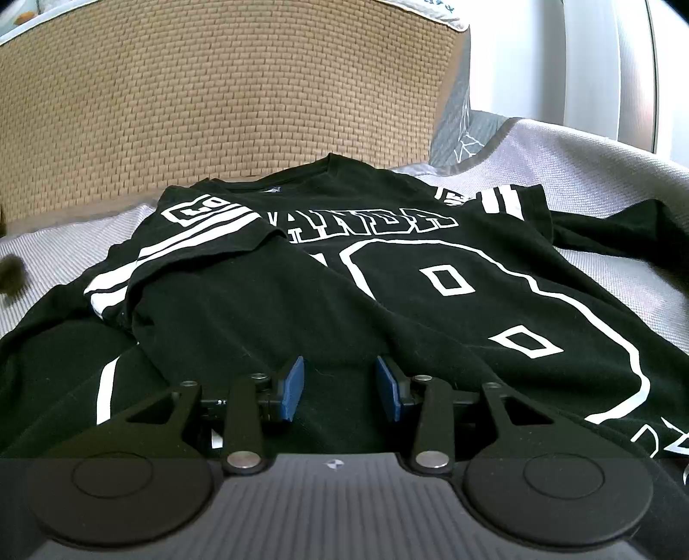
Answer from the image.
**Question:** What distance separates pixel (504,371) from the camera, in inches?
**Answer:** I'd say 5 in.

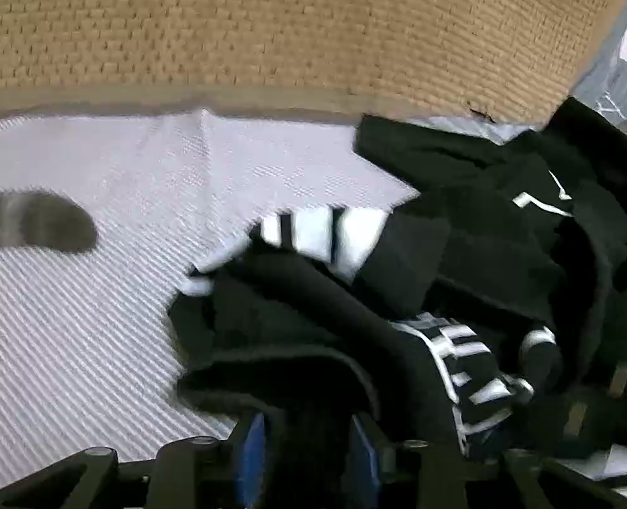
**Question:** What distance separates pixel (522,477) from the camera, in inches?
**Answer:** I'd say 3 in.

